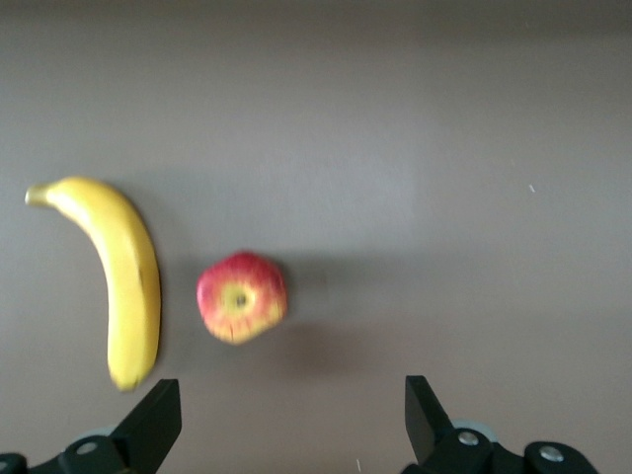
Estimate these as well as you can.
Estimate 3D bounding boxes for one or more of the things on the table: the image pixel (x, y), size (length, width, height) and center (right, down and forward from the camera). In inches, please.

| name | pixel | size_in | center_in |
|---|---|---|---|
| yellow banana | [121, 240] | [7.3, 3.2, 1.5] | [-6.7, 1.1, 12.7] |

